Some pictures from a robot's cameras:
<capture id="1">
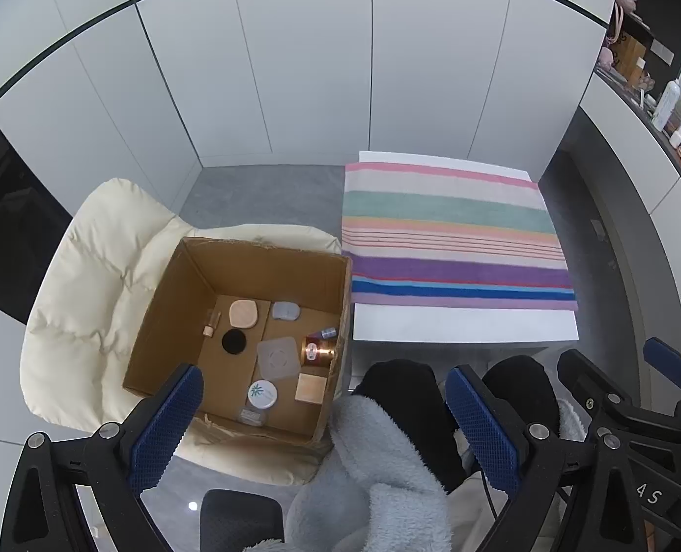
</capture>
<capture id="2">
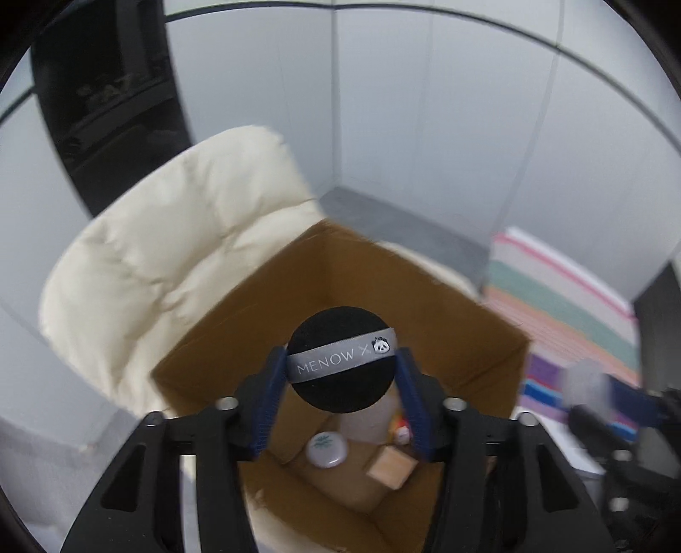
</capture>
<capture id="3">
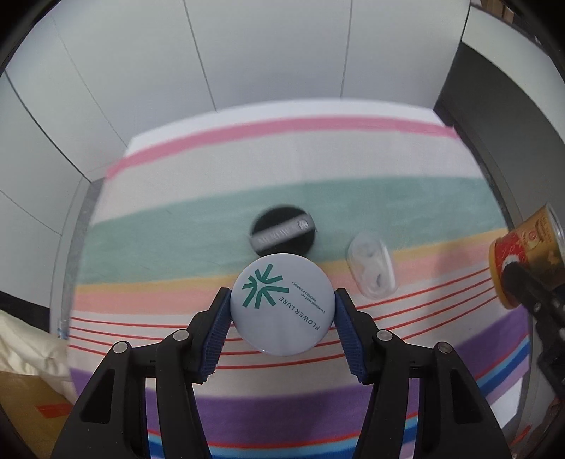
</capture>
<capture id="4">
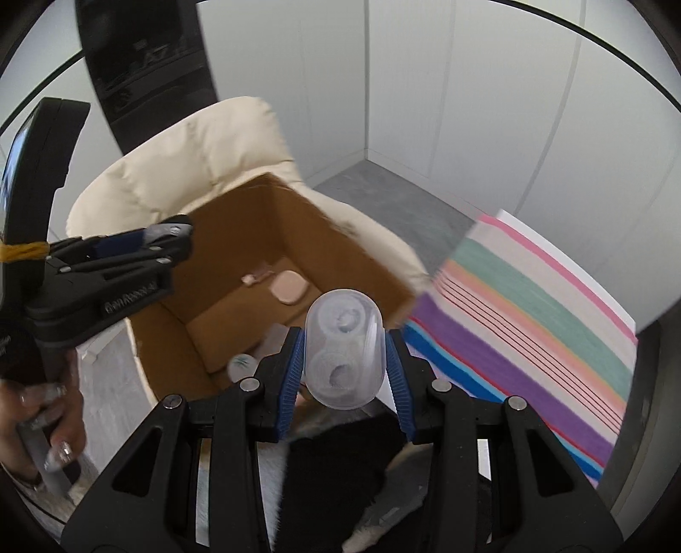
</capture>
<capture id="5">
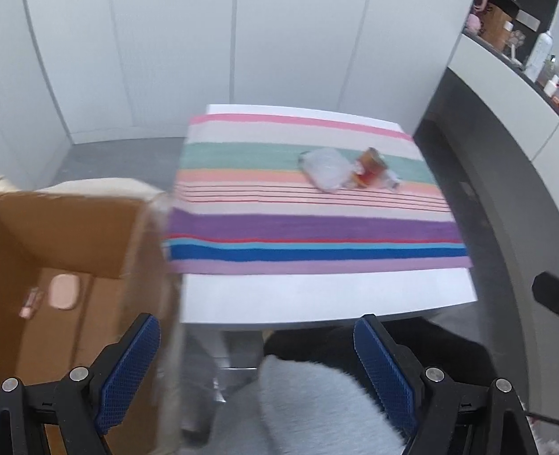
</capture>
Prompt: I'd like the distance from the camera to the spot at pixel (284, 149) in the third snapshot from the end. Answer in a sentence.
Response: The spot at pixel (284, 149) in the third snapshot from the end lies at roughly 239 millimeters from the camera.

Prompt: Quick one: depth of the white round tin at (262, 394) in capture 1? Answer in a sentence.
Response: The picture puts the white round tin at (262, 394) in capture 1 at a depth of 529 millimeters.

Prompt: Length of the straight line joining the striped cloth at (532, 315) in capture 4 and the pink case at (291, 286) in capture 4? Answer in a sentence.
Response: The real-world distance between the striped cloth at (532, 315) in capture 4 and the pink case at (291, 286) in capture 4 is approximately 478 millimeters.

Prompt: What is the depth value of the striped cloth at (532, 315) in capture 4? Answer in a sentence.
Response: The picture puts the striped cloth at (532, 315) in capture 4 at a depth of 407 millimeters.

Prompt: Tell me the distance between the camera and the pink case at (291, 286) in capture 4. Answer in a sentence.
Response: From the look of it, the pink case at (291, 286) in capture 4 is 487 millimeters from the camera.

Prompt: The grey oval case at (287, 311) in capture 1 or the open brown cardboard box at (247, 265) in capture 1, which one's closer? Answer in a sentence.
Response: Comparing the open brown cardboard box at (247, 265) in capture 1 with the grey oval case at (287, 311) in capture 1, the nearer to the camera is the open brown cardboard box.

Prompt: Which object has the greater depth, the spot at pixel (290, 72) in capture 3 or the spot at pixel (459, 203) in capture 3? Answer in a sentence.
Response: Comparing the spot at pixel (290, 72) in capture 3 with the spot at pixel (459, 203) in capture 3, the object at greater depth is the spot at pixel (290, 72) in capture 3.

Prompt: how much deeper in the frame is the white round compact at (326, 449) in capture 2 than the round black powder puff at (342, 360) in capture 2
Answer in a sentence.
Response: The difference in camera distance, the white round compact at (326, 449) in capture 2 minus the round black powder puff at (342, 360) in capture 2, is 213 millimeters.

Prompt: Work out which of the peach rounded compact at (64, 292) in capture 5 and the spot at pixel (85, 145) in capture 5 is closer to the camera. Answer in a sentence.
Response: In the depth comparison of the peach rounded compact at (64, 292) in capture 5 and the spot at pixel (85, 145) in capture 5, the closer one is the peach rounded compact at (64, 292) in capture 5.

